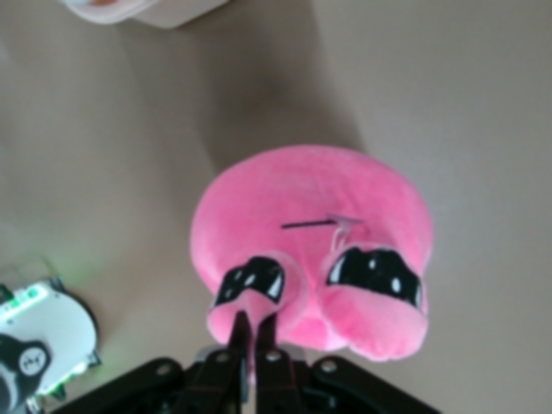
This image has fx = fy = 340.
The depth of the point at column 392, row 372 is 51.2 cm.
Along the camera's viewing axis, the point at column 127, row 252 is 55.5 cm out.
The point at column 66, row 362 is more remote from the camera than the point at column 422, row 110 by 13.5 cm.
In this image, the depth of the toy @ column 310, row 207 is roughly 20.9 cm.
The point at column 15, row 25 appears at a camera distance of 49.4 cm.
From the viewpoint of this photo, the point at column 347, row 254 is 17.0 cm away.
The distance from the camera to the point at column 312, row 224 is 20.3 cm.
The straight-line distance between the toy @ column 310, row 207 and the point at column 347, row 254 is 4.8 cm.
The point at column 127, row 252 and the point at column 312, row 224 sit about 45.0 cm from each other.
